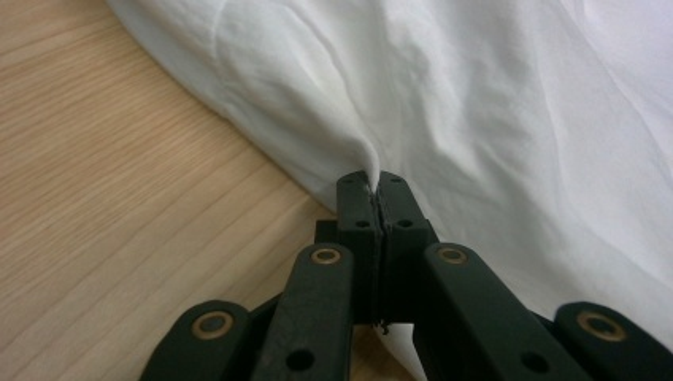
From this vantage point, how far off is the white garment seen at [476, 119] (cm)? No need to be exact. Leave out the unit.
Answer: 13
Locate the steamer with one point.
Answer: steamer not visible
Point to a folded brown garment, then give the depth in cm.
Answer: folded brown garment not found
